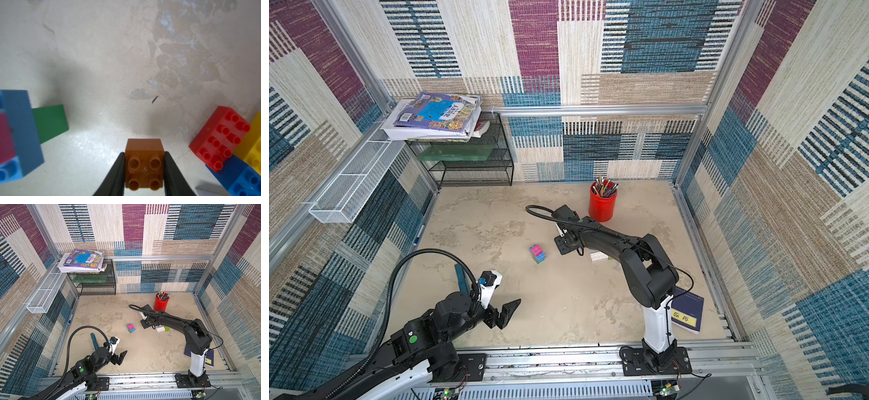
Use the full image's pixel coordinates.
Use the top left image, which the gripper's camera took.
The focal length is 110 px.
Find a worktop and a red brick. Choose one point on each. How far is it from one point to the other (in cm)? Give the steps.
Worktop: at (108, 68), depth: about 13.8 cm
Red brick: at (218, 135), depth: about 12.5 cm
Difference in the image plane: about 15.0 cm
Depth difference = 13.8 - 12.5 = 1.3 cm
Total distance = sqrt(difference in the image plane^2 + depth difference^2) = sqrt(15.0^2 + 1.3^2) = 15.1 cm
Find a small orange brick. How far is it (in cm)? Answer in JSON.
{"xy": [144, 167], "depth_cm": 8.5}
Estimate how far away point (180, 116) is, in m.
0.141
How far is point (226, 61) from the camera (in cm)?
14.0
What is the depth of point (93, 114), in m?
0.139
